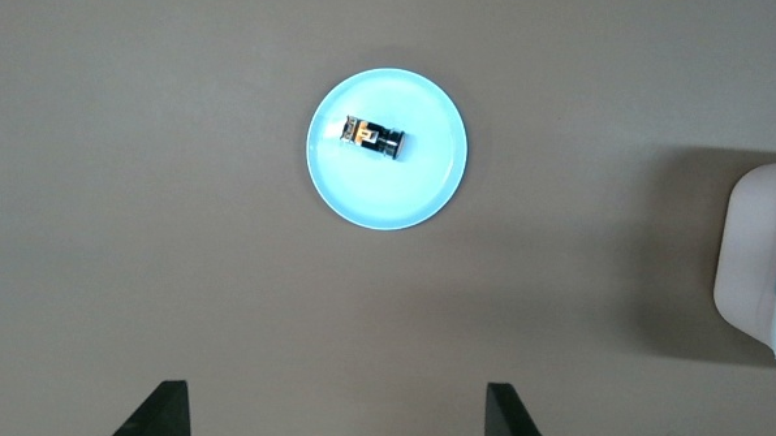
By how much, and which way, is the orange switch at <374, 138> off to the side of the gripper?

Roughly 16 mm right for the orange switch at <374, 138>.

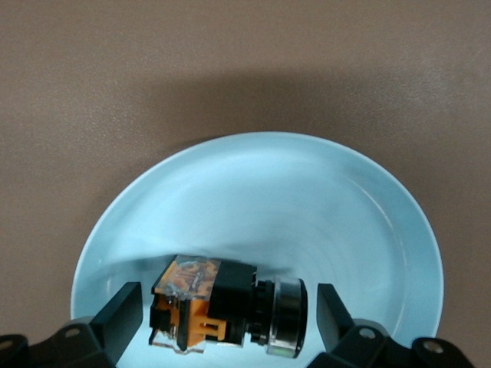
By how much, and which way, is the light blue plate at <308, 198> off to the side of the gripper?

Roughly 40 mm right for the light blue plate at <308, 198>.

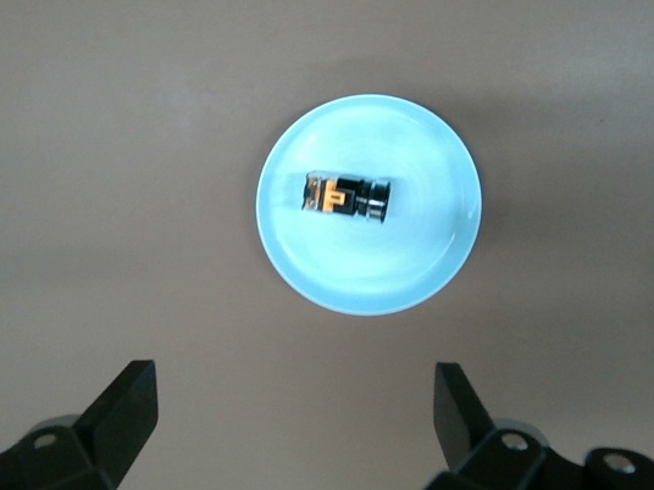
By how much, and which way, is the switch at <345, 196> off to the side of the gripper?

Roughly 26 mm right for the switch at <345, 196>.

